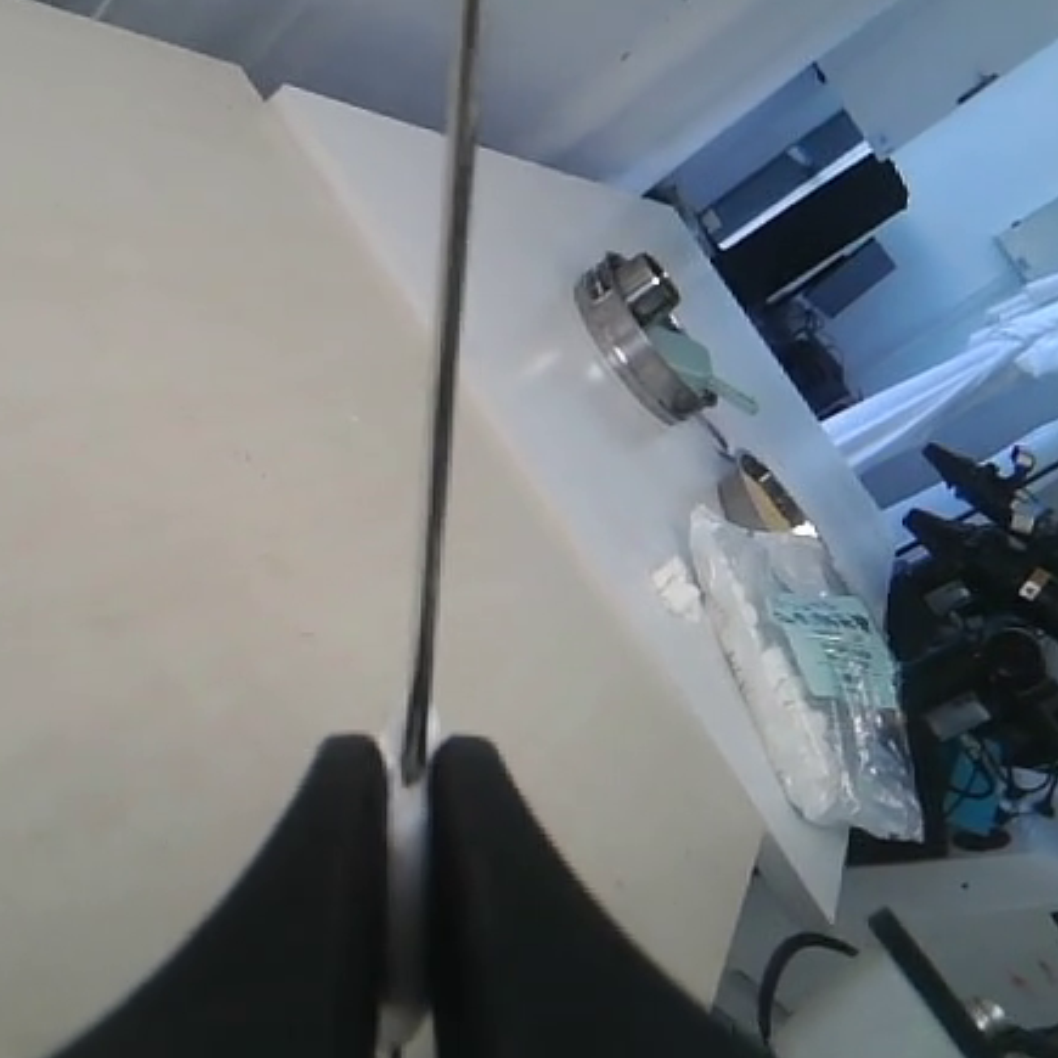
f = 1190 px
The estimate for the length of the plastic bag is 27.7 centimeters.
